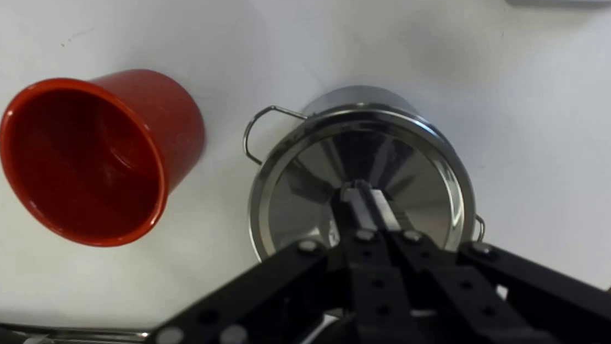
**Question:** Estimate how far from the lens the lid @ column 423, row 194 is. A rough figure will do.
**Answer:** 18 cm

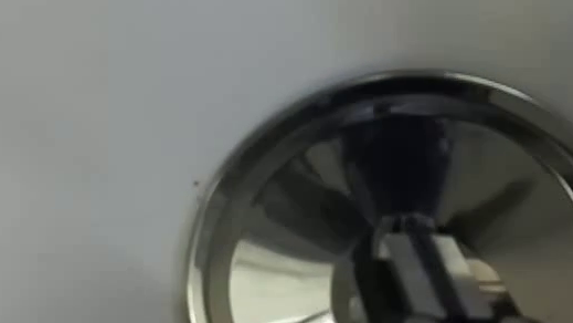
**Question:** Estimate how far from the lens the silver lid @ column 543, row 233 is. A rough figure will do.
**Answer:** 18 cm

